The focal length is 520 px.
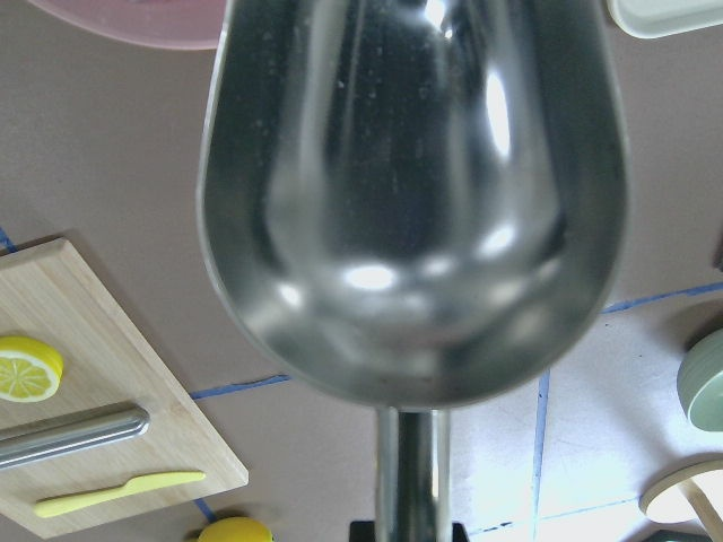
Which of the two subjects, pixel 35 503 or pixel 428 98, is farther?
pixel 35 503

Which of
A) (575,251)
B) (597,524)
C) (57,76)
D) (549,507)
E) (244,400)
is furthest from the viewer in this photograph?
(597,524)

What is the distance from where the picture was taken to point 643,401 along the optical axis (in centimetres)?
58.3

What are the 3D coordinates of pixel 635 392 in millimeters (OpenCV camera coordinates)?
(298, 135, 570)

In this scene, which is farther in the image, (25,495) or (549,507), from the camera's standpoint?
(549,507)

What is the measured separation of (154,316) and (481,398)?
0.377m

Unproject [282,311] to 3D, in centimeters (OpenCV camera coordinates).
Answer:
(-1.5, 0.8, 10.0)

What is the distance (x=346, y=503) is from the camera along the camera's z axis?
25.15 inches

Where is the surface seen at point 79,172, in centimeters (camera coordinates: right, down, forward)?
(-18.2, -6.2, 33.4)

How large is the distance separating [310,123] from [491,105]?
0.040 m

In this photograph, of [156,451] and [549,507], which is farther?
[549,507]

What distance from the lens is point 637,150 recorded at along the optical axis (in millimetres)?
379

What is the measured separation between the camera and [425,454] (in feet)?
0.269

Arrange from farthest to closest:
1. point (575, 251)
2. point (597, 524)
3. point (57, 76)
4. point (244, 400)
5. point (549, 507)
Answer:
1. point (597, 524)
2. point (549, 507)
3. point (244, 400)
4. point (57, 76)
5. point (575, 251)

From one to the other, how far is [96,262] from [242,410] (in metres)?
0.203

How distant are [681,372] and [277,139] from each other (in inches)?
21.25

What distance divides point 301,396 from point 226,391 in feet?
0.230

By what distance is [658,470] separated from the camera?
0.692 metres

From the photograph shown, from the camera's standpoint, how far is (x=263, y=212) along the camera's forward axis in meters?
0.108

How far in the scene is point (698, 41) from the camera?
1.091 ft

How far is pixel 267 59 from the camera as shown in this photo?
112 millimetres

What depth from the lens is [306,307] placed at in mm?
101
